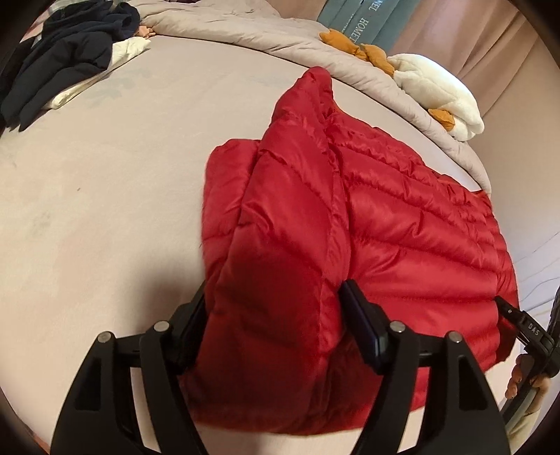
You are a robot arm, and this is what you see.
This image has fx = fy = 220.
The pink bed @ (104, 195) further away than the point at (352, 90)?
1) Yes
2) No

2

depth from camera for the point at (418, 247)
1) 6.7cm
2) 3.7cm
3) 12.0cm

3

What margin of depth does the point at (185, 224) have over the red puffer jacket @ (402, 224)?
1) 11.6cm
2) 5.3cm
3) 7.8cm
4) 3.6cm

4

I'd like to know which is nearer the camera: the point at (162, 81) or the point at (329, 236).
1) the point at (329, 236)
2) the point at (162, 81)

1

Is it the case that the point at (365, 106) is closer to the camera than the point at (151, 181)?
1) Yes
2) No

2

